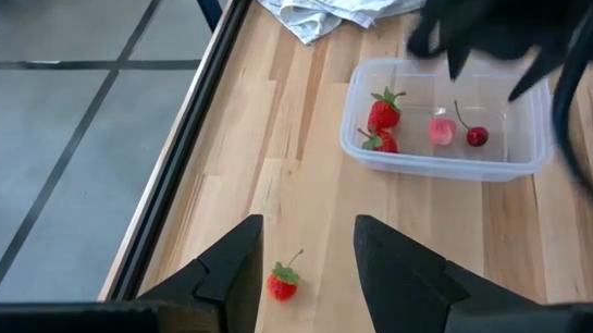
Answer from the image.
Operator: If someone pokes the left side of the black frame rail @ column 167, row 169 from the camera's perspective, does it slide closer or farther with respect to the loose strawberry @ column 281, row 283?
Robot: closer
Operator: If this photo were turned upside down, which would then appear higher in it: the loose strawberry @ column 281, row 283 or the black frame rail @ column 167, row 169?
Robot: the loose strawberry
Operator: If the image were displayed upside down on a monitor, which of the black frame rail @ column 167, row 169 or the loose strawberry @ column 281, row 283 would a viewer see further up the screen?
Robot: the loose strawberry
Operator: If a robot asked for the item further right, in the camera's view, chose wrongly, which did it take, the black frame rail @ column 167, row 169 or the loose strawberry @ column 281, row 283?
Robot: the black frame rail
